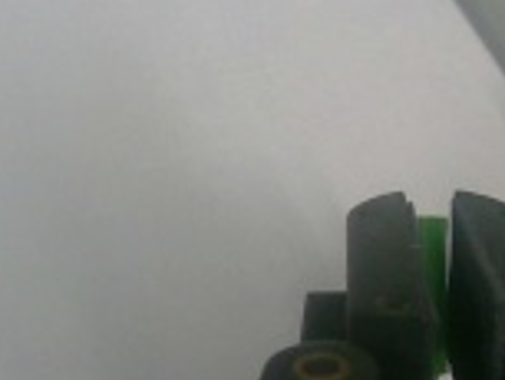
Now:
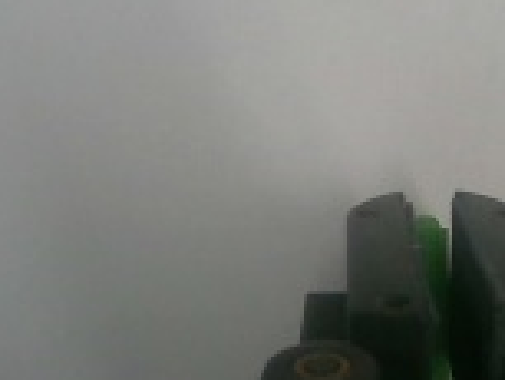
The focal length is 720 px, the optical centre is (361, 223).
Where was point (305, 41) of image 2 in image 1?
[225, 180]
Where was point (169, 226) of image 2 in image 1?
[123, 339]
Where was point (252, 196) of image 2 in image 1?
[188, 310]
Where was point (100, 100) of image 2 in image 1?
[64, 241]
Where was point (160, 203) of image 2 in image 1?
[115, 321]
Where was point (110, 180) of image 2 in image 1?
[74, 305]
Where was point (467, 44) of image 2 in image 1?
[353, 173]
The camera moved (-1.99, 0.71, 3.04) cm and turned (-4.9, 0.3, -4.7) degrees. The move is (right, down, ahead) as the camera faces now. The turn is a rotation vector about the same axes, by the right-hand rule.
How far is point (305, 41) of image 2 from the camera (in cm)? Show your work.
Match in image 1: (225, 180)
Lens distortion: small
Without the rotation = (225, 180) rotated by (4.9, -0.3, 4.7) degrees = (226, 106)
Shift in x = 226 - 305 = -79 px
Pixels from centre = 226 - 361 = -135 px
Depth = (focal length * move right - pixels from centre * move ahead) / shift = (720 * (-1.99) - (-135) * 3.04) / (-79) = (-1432.8 - (-410.4)) / (-79) = -1022.4 / (-79) = 12.9 cm
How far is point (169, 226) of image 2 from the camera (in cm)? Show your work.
Match in image 1: (123, 339)
Lens distortion: small
Without the rotation = (123, 339) rotated by (4.9, -0.3, 4.7) degrees = (115, 257)
Shift in x = 115 - 169 = -54 px
Pixels from centre = 115 - 361 = -246 px
Depth = (focal length * move right - pixels from centre * move ahead) / shift = (720 * (-1.99) - (-246) * 3.04) / (-54) = (-1432.8 - (-747.84)) / (-54) = -684.96 / (-54) = 12.7 cm
